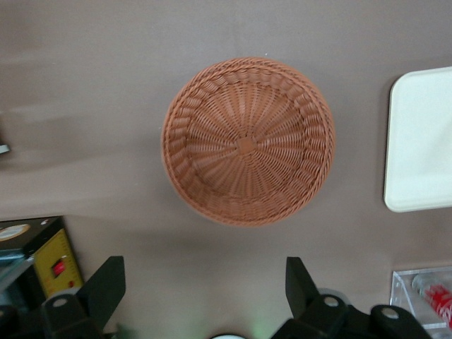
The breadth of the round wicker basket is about 28.8 centimeters.
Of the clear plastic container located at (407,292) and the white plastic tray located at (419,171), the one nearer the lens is the white plastic tray.
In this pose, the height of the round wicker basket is 5.9 centimeters.
